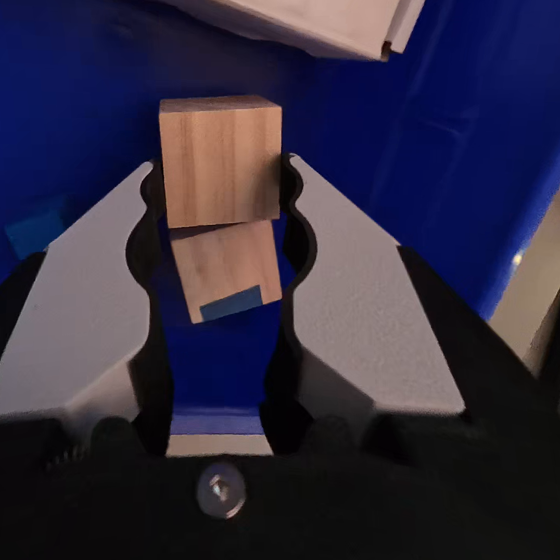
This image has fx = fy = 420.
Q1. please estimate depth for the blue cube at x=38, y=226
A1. roughly 14.6 cm

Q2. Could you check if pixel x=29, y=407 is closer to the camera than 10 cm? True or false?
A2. true

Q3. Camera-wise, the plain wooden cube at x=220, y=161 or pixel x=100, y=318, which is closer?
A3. pixel x=100, y=318

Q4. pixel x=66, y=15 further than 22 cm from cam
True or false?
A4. false

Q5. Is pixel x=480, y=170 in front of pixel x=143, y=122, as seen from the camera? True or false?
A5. true

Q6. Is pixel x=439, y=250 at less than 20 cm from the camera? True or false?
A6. true

